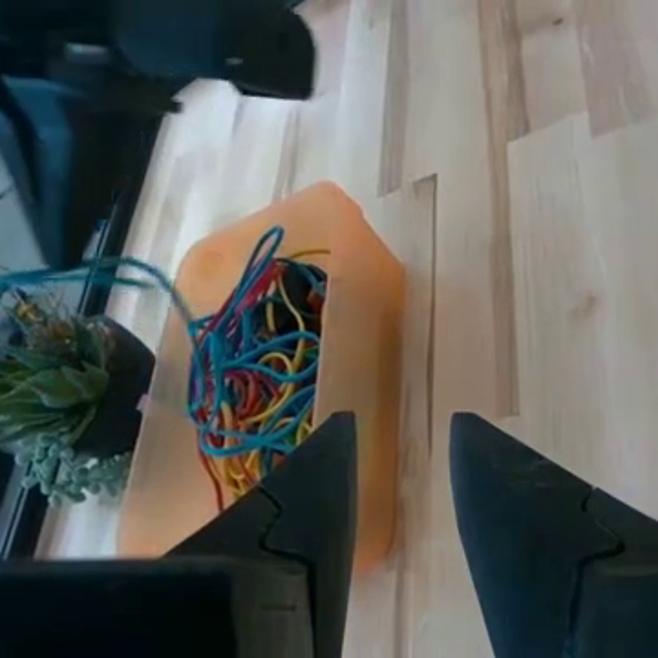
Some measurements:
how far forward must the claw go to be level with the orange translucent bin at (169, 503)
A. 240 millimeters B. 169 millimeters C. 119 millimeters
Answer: B.
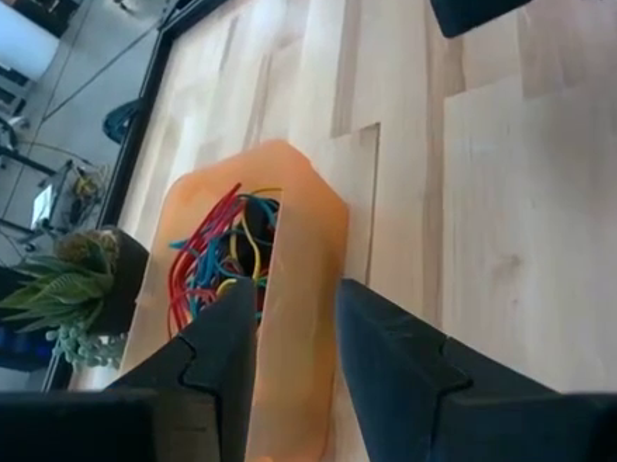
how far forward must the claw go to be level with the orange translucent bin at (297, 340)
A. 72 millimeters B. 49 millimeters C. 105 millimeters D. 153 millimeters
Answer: C.
